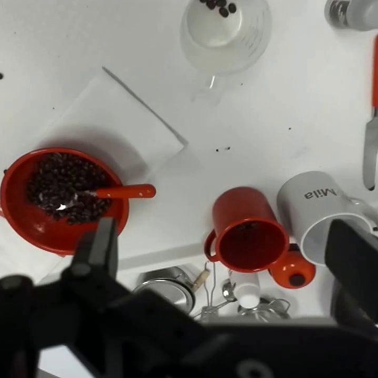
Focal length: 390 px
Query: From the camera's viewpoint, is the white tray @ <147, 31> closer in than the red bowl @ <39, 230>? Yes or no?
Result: Yes
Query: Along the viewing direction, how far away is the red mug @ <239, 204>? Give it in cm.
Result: Roughly 49.9cm from the viewpoint.
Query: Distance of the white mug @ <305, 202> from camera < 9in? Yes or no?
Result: No
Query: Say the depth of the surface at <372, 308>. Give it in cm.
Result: Maybe 13.8cm.
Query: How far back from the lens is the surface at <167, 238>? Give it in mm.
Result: Its depth is about 583mm.
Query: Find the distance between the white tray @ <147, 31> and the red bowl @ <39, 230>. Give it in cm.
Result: Best guess: 29.2cm.
